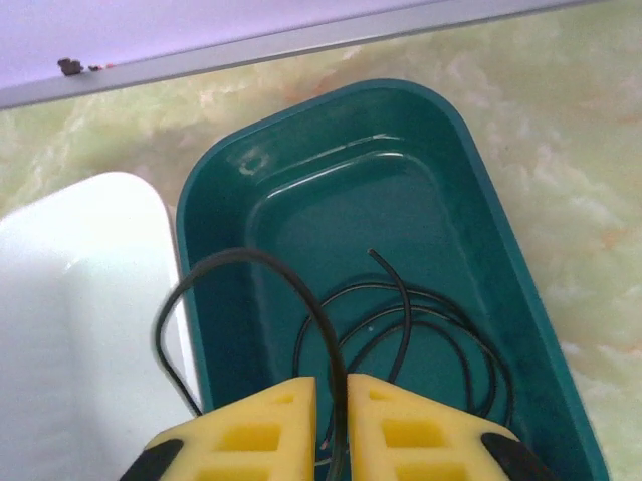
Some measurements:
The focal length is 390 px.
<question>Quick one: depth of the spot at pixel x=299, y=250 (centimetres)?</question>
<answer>26.5cm</answer>
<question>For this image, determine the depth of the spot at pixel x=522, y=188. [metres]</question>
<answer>0.236m</answer>
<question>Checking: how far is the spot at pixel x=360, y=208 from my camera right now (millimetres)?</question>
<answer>259mm</answer>
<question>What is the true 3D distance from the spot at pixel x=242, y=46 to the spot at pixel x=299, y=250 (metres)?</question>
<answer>0.190m</answer>
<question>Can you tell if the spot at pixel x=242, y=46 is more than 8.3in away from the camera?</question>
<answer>yes</answer>
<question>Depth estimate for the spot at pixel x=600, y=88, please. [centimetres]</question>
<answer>23.6cm</answer>
